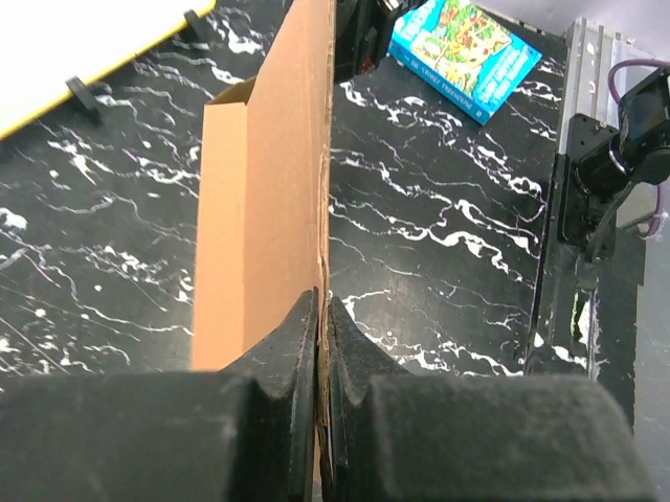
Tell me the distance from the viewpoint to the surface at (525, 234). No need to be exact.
47 cm
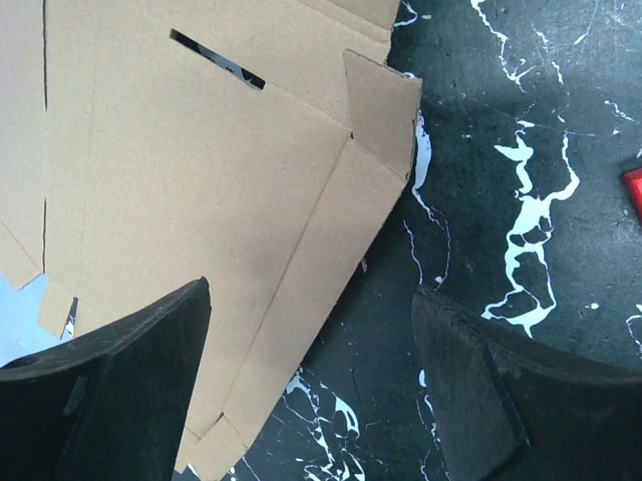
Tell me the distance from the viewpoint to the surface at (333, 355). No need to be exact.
23 cm
